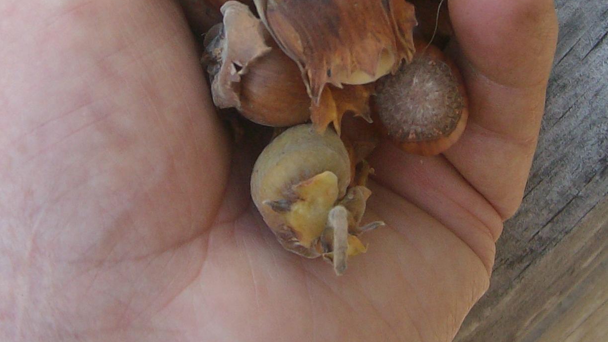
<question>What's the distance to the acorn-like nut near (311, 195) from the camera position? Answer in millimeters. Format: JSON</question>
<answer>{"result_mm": 229}</answer>
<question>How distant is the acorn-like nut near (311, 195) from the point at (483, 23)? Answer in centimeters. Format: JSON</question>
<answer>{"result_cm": 4.2}</answer>
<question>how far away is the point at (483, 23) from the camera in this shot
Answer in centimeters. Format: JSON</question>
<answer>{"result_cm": 23.3}</answer>
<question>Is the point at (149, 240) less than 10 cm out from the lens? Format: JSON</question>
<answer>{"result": false}</answer>
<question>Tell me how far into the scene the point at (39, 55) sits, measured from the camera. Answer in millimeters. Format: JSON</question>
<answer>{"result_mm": 244}</answer>
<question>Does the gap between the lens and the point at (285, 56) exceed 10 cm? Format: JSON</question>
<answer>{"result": true}</answer>
